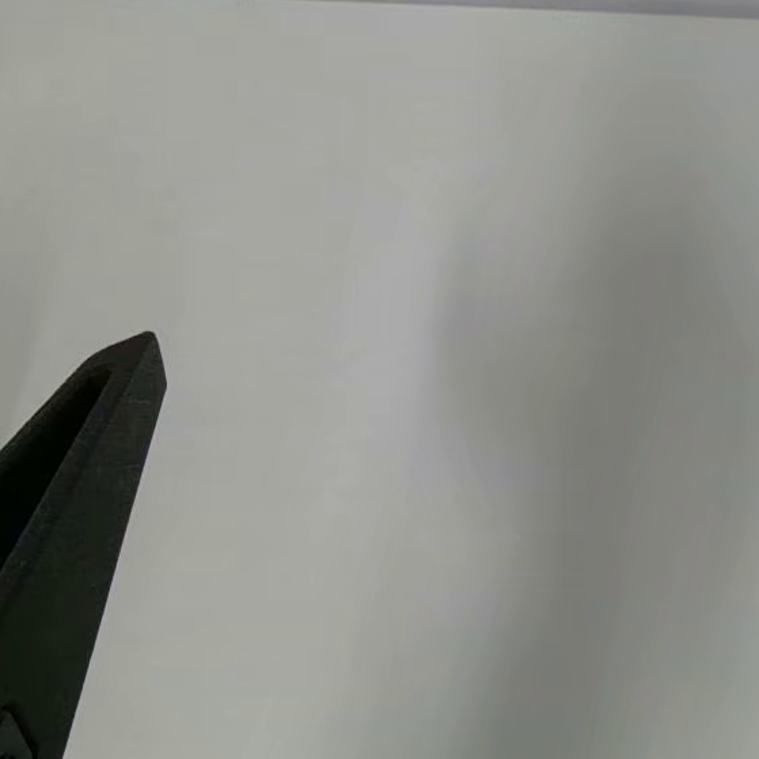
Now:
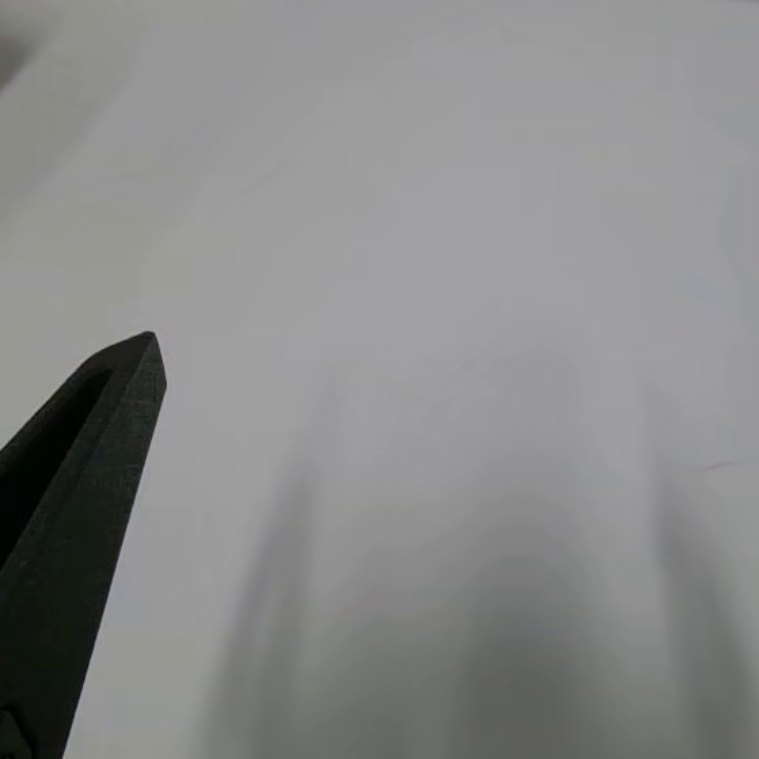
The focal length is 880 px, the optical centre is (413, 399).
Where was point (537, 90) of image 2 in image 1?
[517, 288]
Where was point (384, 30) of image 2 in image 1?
[343, 162]
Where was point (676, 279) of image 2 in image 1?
[626, 701]
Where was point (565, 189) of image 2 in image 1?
[524, 519]
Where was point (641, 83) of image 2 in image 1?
[651, 257]
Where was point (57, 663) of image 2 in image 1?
on the gripper
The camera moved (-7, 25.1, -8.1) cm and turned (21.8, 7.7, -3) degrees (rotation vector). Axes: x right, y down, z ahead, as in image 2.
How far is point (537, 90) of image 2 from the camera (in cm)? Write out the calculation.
In image 1: (517, 288)
Lens distortion: small
With the camera's turn undone = (517, 288) rotated by (-21.8, -7.7, 3) degrees = (395, 631)
Parallax in y = 631 - 90 = 541 px
Pixels from centre = 631 - 399 = 232 px
Depth = (focal length * move down - pixels from centre * move ahead) / parallax = (880 * 25.1 - 232 * (-8.1)) / 541 = (22088 - (-1879.2)) / 541 = 23967.2 / 541 = 44.3 cm
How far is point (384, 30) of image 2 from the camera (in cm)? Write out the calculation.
In image 1: (343, 162)
Lens distortion: small
With the camera's turn undone = (343, 162) rotated by (-21.8, -7.7, 3) degrees = (228, 495)
Parallax in y = 495 - 30 = 465 px
Pixels from centre = 495 - 399 = 96 px
Depth = (focal length * move down - pixels from centre * move ahead) / parallax = (880 * 25.1 - 96 * (-8.1)) / 465 = (22088 - (-777.6)) / 465 = 22865.6 / 465 = 49.2 cm
